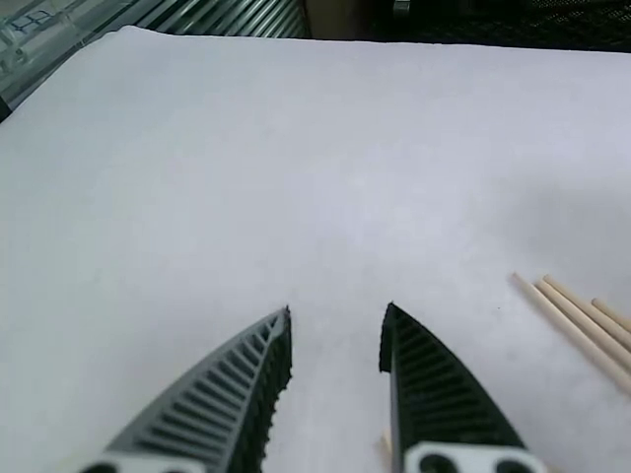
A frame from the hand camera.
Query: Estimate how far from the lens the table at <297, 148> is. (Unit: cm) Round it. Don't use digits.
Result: thirty-six centimetres
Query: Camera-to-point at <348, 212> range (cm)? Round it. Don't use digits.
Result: thirty-one centimetres
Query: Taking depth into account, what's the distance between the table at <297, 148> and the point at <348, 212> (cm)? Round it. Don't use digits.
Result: nine centimetres
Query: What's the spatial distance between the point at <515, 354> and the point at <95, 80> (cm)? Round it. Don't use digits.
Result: forty-nine centimetres
